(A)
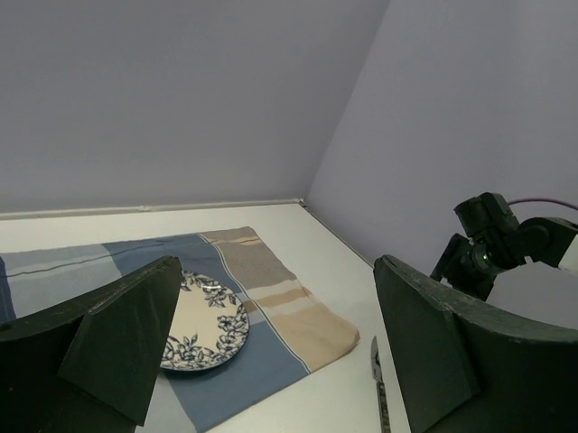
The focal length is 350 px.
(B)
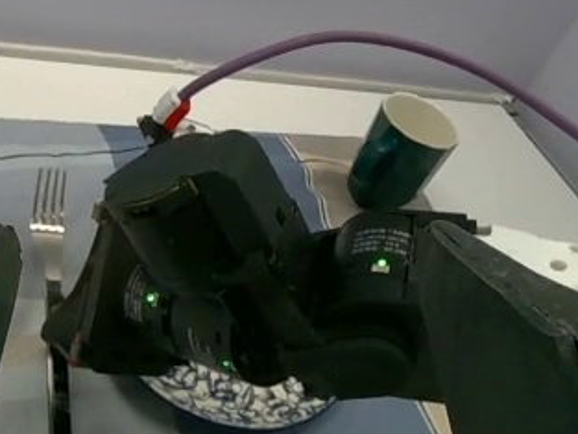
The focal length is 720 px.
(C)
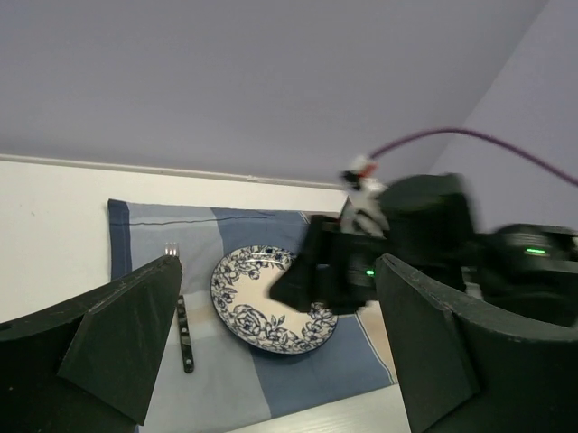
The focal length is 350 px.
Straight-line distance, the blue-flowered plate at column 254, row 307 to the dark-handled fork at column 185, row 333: eleven centimetres.
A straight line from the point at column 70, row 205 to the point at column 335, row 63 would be fifty-seven centimetres long.
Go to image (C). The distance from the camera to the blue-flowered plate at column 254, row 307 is fifty-five centimetres.
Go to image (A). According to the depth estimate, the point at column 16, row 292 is fifty-two centimetres from the camera.
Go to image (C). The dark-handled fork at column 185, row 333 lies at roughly forty-eight centimetres from the camera.
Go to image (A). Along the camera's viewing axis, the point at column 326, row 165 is one hundred fourteen centimetres out.
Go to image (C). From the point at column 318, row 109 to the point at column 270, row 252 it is thirty-six centimetres.
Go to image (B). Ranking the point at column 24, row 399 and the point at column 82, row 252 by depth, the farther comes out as the point at column 82, row 252.
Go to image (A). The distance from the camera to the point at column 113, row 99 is sixty-seven centimetres.
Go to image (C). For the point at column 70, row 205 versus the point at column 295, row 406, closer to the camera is the point at column 295, row 406.
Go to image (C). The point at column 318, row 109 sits seventy-nine centimetres from the camera.
